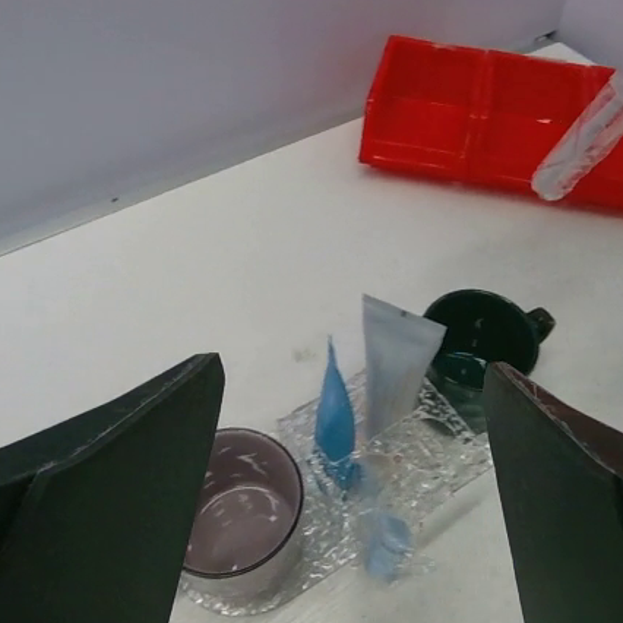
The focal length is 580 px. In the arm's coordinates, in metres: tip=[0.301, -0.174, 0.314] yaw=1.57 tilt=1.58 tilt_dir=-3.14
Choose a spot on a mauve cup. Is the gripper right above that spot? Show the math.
Mauve cup: at (244, 547)
Going straight down, the gripper lands at: (339, 620)
Offset right in the image: about -0.067 m
Offset up in the image: about 0.040 m
Image right, in the arm's axes = (cos(yaw), sin(yaw)) = (cos(1.57), sin(1.57)) = (0.001, 1.000)
Image up, in the arm's axes = (-sin(yaw), cos(yaw)) = (-1.000, 0.001)
Move = offset right * image right + offset up * image up = -0.067 * (0.001, 1.000) + 0.040 * (-1.000, 0.001) = (-0.040, -0.067) m
New position = tip + move = (0.301, -0.174) + (-0.040, -0.067) = (0.261, -0.241) m
Length of the move = sqrt((-0.040)^2 + (-0.067)^2) = 0.078 m
Lined up (within 0.02 m)? 0.078 >= 0.02, so no
